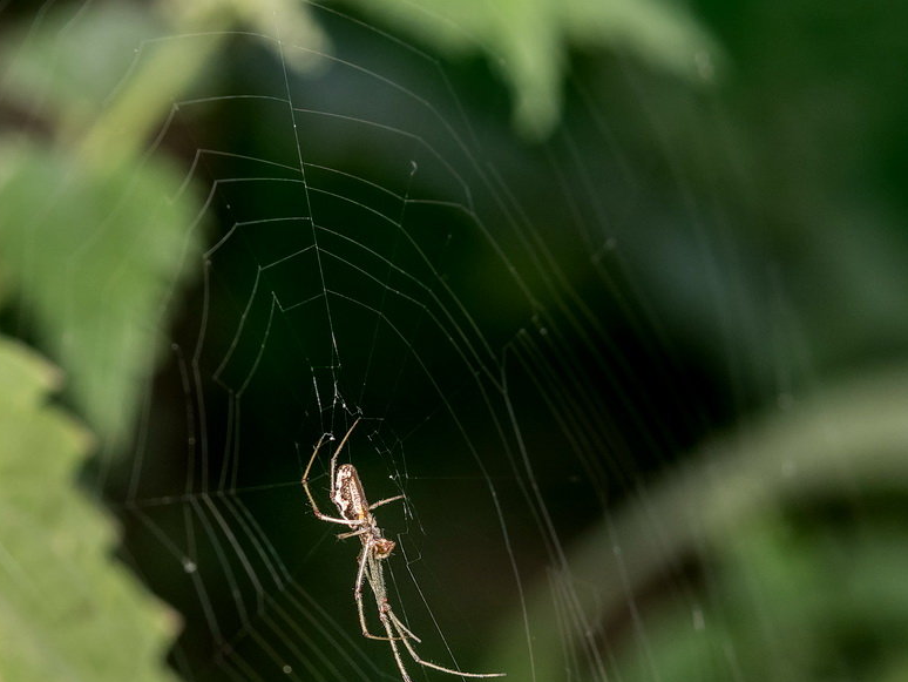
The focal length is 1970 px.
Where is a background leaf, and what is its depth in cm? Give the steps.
Pixel: (90, 262)
Edge pixels: (46, 147), (130, 431)
Span in the image = sqrt((130 - 46)^2 + (431 - 147)^2) = 296 px
True span ≈ 3.2 cm
Depth = focal length * true span / span in the image = 1970 * 3.2 / 296 = 21.3 cm
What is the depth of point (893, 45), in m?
0.284
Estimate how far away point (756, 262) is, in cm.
28.6
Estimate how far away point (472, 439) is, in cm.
24.7
